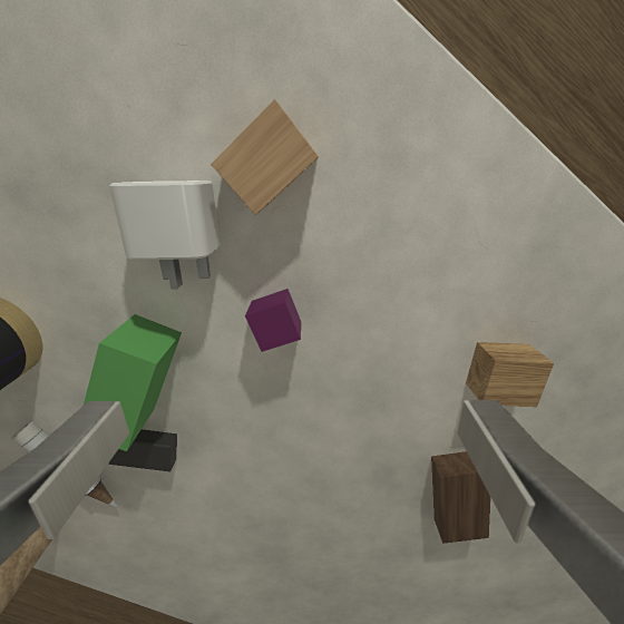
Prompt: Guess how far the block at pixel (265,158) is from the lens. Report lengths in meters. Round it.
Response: about 0.16 meters

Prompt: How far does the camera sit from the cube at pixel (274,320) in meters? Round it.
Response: about 0.20 meters

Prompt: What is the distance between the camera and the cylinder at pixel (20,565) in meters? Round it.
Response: about 0.26 meters

